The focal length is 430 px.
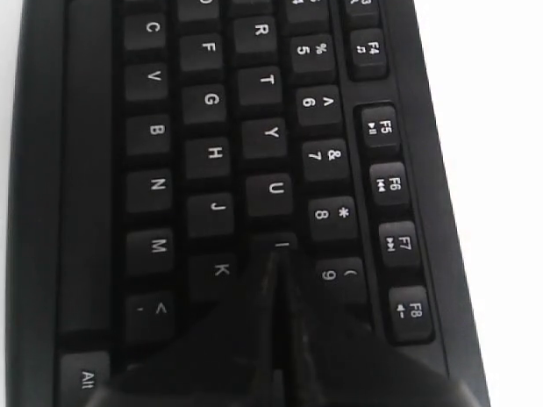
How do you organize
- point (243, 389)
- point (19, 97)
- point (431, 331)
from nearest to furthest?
point (243, 389), point (431, 331), point (19, 97)

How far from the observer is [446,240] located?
13.5 centimetres

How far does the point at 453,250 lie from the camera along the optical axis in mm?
135

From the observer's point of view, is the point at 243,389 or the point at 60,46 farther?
the point at 60,46

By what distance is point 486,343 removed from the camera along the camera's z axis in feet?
0.48

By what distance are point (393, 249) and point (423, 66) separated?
0.07 metres

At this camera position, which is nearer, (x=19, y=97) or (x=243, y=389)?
(x=243, y=389)

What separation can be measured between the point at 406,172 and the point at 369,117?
0.070ft

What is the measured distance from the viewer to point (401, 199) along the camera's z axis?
0.14 meters

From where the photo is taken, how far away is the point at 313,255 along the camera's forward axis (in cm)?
13.4

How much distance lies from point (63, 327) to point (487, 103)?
16.4cm

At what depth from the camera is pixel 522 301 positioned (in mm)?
148

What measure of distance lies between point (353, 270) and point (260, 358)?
0.235 ft

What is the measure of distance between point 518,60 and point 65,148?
16.8cm

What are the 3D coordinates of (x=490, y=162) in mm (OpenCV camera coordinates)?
(79, -15, 157)

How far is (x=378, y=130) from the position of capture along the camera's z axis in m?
0.14

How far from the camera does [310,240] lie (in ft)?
0.44

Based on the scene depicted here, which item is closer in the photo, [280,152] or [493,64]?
[280,152]

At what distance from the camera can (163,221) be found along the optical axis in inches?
5.39

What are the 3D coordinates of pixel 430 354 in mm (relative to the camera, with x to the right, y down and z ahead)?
(46, 44, 129)

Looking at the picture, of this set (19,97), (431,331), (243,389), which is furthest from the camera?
(19,97)

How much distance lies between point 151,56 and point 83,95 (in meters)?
0.03

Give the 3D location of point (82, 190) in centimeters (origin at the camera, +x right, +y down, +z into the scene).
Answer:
(-6.1, -0.4, 14.0)
